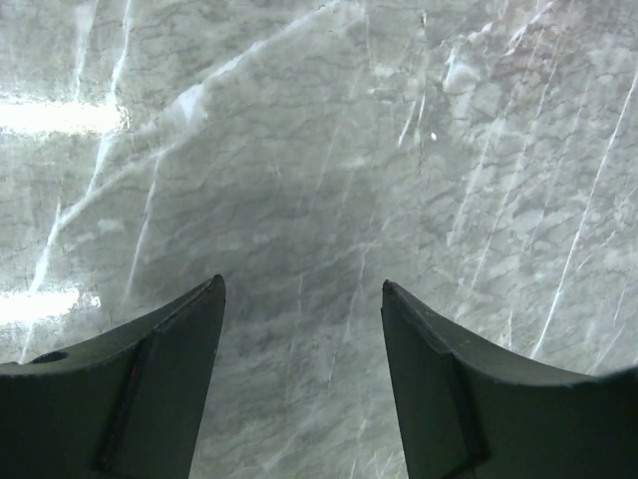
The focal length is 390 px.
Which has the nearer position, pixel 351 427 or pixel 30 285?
pixel 30 285

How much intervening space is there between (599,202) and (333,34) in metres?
0.22

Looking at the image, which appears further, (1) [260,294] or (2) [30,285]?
(1) [260,294]

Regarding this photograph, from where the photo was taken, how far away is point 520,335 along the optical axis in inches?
10.04

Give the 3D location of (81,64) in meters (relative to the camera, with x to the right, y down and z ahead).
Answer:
(-0.084, -0.063, 0.137)

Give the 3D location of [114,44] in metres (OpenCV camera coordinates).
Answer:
(-0.074, -0.072, 0.140)

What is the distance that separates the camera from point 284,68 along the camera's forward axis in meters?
0.17

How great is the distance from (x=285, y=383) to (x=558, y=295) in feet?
0.65

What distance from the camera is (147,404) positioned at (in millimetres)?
85

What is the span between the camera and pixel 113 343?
8.5 cm

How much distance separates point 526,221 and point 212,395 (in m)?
0.21

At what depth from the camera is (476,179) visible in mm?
219

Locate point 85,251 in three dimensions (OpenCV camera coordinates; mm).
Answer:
(-88, 4, 147)

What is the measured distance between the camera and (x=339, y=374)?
0.662 feet

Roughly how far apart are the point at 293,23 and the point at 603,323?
302mm

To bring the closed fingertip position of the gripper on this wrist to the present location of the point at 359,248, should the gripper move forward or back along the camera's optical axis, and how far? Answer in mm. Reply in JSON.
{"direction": "forward", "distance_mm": 46}

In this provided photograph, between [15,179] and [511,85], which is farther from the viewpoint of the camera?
[511,85]

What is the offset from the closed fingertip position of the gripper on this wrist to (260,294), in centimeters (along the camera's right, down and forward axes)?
(-2.0, 0.6, 2.8)

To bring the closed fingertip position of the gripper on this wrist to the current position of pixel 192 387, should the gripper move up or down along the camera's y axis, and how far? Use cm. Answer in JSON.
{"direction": "down", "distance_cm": 2.5}

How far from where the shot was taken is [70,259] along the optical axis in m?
0.14

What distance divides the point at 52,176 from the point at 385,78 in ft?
0.48

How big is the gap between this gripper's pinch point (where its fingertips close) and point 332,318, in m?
0.05

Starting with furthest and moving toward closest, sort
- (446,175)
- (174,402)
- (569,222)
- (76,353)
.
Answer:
1. (569,222)
2. (446,175)
3. (174,402)
4. (76,353)

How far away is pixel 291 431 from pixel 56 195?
0.491 feet

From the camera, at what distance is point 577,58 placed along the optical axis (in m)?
0.24

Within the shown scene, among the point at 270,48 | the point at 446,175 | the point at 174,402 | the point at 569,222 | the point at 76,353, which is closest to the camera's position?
the point at 76,353

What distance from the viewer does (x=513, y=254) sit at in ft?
0.79
